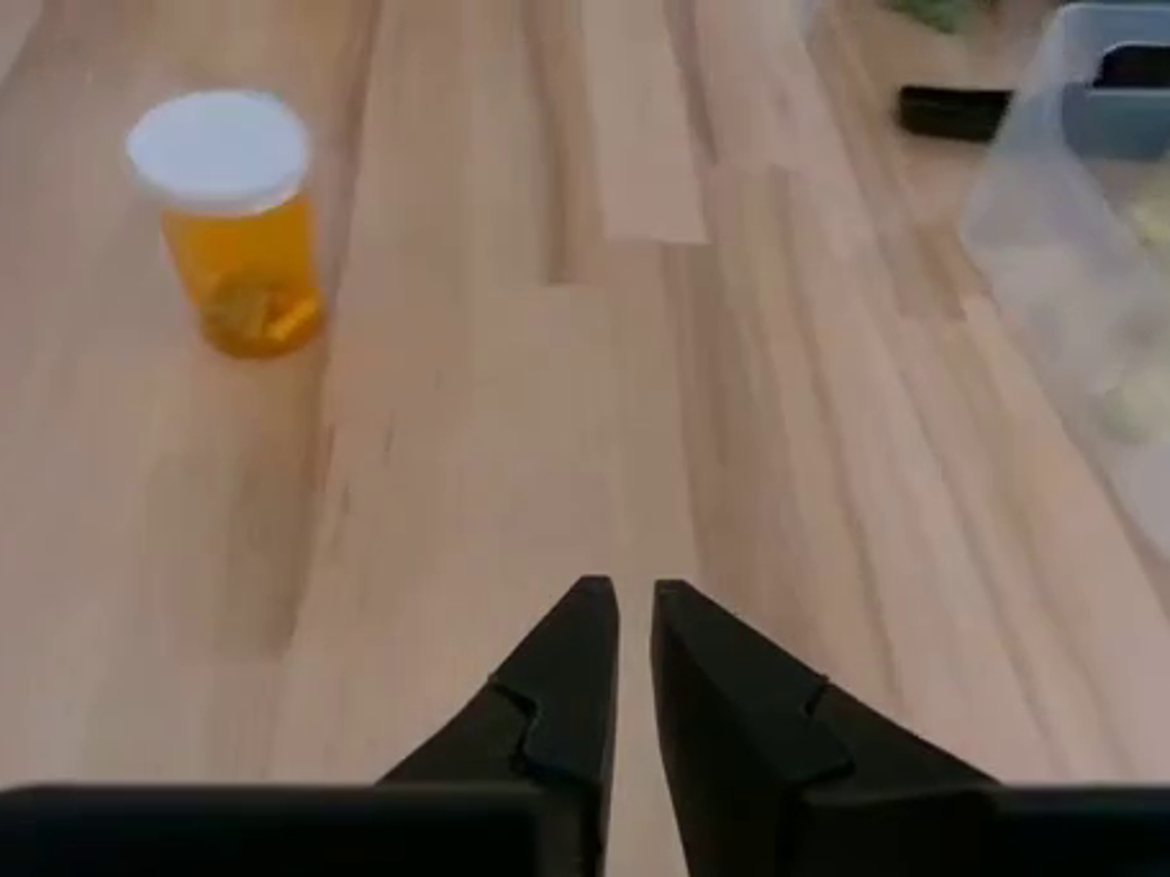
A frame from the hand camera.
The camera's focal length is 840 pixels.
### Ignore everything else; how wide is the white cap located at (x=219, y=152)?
The width across the white cap located at (x=219, y=152) works out to 2 inches.

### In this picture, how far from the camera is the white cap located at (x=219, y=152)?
The range from the camera to the white cap located at (x=219, y=152) is 8 inches.

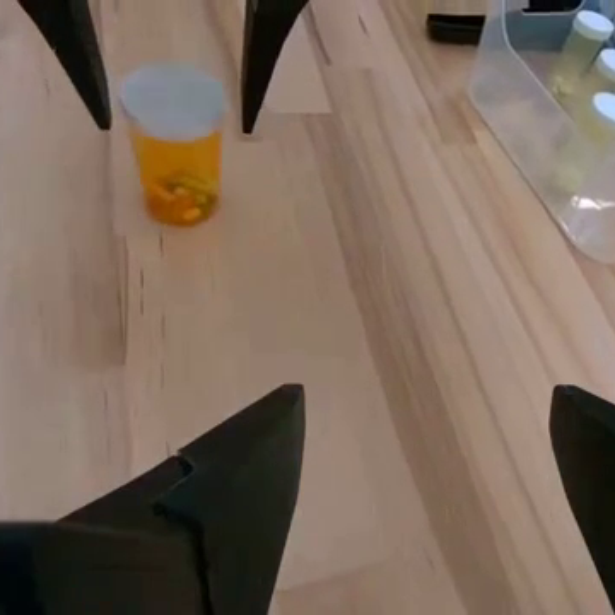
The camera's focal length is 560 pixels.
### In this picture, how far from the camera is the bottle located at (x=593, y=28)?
The range from the camera to the bottle located at (x=593, y=28) is 15 inches.

